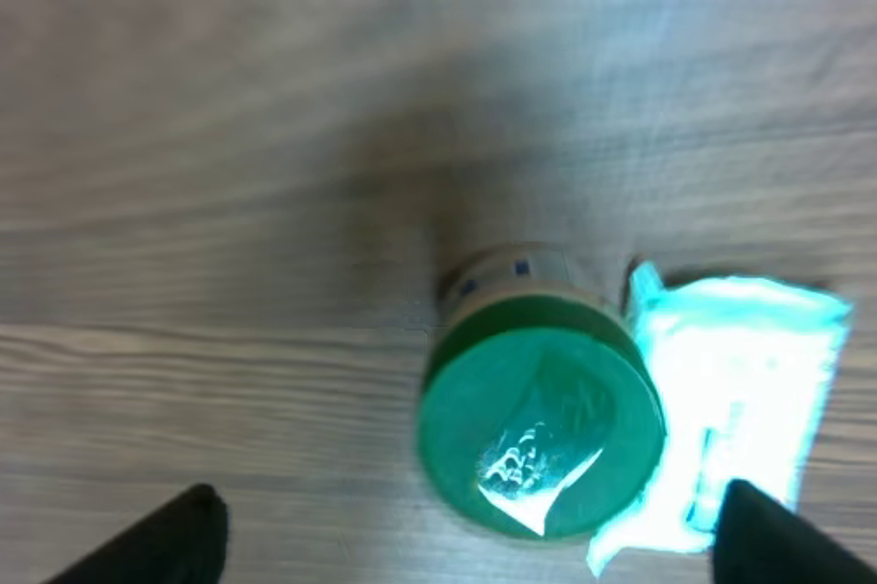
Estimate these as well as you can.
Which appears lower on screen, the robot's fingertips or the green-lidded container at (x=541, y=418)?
the robot's fingertips
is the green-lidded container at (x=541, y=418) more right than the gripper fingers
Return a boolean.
true
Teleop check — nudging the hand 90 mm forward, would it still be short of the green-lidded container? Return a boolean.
false
